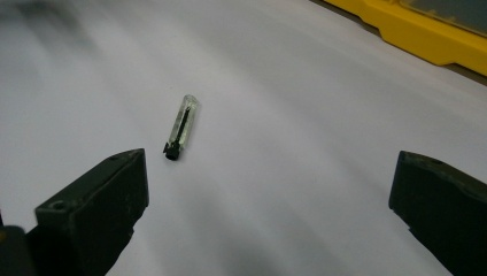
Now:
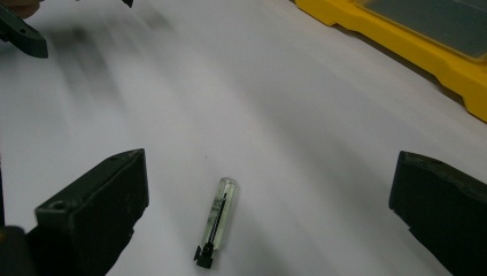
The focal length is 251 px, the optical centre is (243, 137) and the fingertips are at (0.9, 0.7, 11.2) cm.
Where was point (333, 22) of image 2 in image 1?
out of view
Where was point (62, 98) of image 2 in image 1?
[34, 52]
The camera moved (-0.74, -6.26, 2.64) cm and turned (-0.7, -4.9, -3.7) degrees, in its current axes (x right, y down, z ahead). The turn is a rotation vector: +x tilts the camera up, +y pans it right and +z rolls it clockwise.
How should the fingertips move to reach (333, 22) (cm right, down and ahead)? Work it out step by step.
Match in image 1: out of view, so can't triangulate
Depth by eye ≈ 24.5 cm
Right of the camera ≈ 8.9 cm
Down from the camera ≈ -11.4 cm
From the fingertips = (right, down, depth) − fingertips = (8.9, -11.4, 24.5) − (0.9, 0.7, 11.2) = (8.0, -12.1, 13.3) cm
Would closing now pinch that exact spot? no
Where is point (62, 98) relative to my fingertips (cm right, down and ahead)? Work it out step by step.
Match in image 1: (34, 52)
Lens distortion: small
Corrected for the turn = (34, 52) rotated by (0.7, 4.9, 3.7) degrees = (73, 42)
Shift in y = 42 − 98 = -56 px
Pixels from centre = 42 − 137 = -95 px
Depth = (focal length × move down − pixels from centre × move ahead) / shift = (251 × (-6.26) − (-95) × 2.64) / (-56) = (-1571.26 − (-250.8)) / (-56) = -1320.46 / (-56) = 23.6 cm
Right of the camera ≈ -17.2 cm
Down from the camera ≈ -3.8 cm
From the fingertips = (right, down, depth) − fingertips = (-17.2, -3.8, 23.6) − (0.9, 0.7, 11.2) = (-18.1, -4.5, 12.4) cm
Would closing now pinch that exact spot? no
